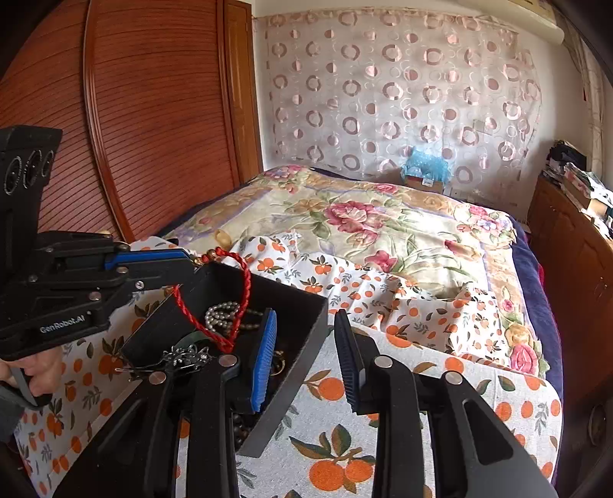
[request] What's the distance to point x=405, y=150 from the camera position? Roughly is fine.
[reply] about 159 centimeters
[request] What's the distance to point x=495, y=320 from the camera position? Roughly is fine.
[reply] about 48 centimeters
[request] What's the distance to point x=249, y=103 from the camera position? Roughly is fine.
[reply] about 174 centimeters
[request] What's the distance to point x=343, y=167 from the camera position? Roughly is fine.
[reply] about 190 centimeters
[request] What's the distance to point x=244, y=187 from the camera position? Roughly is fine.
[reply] about 117 centimeters
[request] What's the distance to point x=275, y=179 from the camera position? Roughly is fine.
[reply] about 121 centimeters
